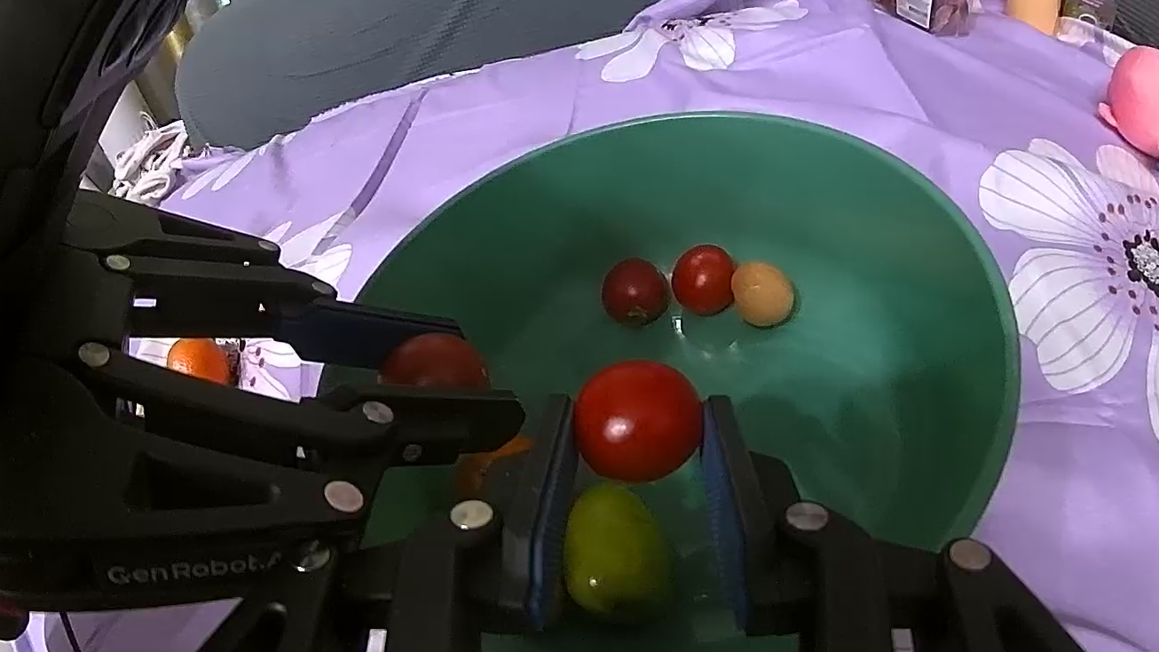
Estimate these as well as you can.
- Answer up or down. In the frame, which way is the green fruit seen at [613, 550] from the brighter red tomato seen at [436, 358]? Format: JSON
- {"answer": "down"}
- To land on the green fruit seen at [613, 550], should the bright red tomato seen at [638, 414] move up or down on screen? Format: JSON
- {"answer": "down"}
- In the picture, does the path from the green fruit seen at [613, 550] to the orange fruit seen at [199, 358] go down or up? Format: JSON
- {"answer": "up"}
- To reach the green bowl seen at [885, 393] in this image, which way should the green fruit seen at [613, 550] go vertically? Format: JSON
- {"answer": "up"}
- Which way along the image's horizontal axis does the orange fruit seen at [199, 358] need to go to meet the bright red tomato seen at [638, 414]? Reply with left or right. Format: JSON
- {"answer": "right"}
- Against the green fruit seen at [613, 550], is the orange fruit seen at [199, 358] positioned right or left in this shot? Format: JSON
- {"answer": "left"}
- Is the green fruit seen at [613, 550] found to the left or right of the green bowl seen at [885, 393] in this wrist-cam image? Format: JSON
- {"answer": "left"}
